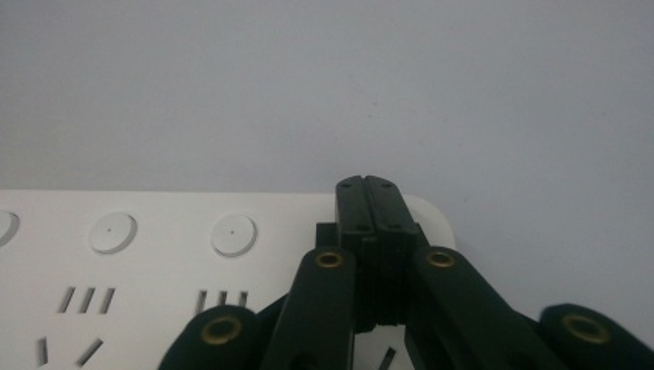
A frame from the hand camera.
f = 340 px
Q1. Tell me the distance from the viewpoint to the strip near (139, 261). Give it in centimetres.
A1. approx. 10.8 centimetres

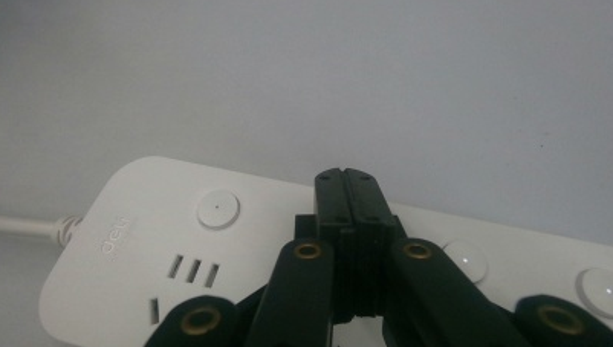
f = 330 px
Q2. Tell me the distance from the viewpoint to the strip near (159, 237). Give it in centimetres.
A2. approx. 11.3 centimetres

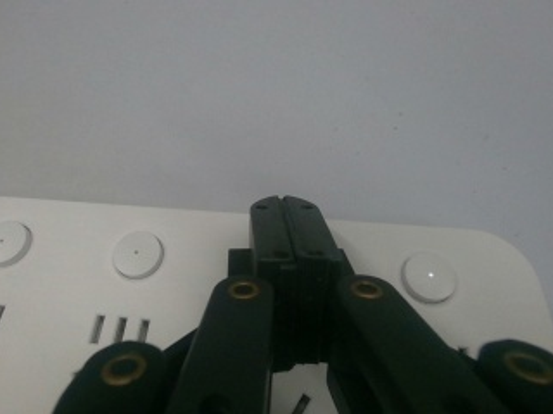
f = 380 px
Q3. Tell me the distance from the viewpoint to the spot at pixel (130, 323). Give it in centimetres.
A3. approx. 9.8 centimetres

